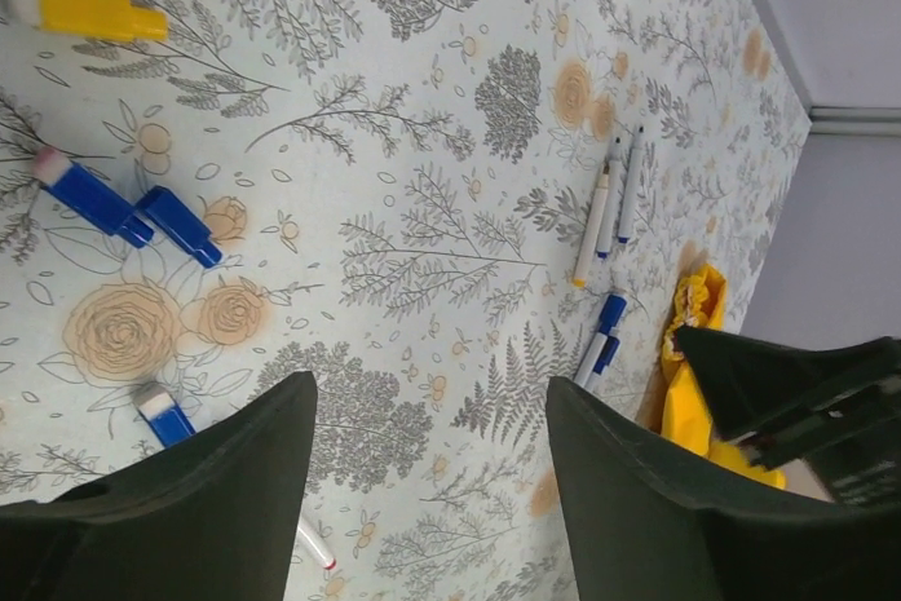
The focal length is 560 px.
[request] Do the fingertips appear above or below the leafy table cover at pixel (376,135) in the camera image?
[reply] below
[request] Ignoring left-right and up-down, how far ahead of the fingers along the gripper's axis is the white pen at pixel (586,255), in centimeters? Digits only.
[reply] 21.3
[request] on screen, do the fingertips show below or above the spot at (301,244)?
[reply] below
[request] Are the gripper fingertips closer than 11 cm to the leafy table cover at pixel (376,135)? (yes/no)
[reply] no
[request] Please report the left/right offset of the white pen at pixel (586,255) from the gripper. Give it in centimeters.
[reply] right by 10.7
